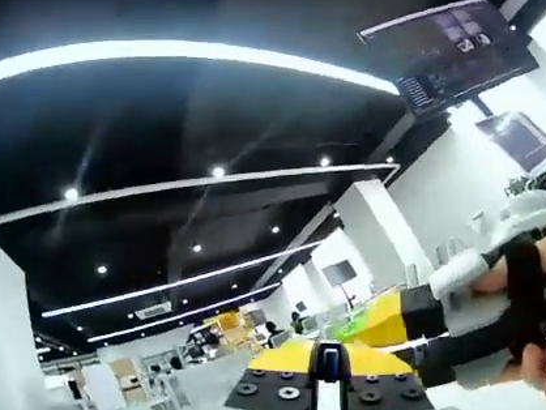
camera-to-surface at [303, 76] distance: 8.4 feet
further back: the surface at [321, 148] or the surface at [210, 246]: the surface at [210, 246]
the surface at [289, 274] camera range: 21.1 feet
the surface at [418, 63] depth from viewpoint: 2.2 feet
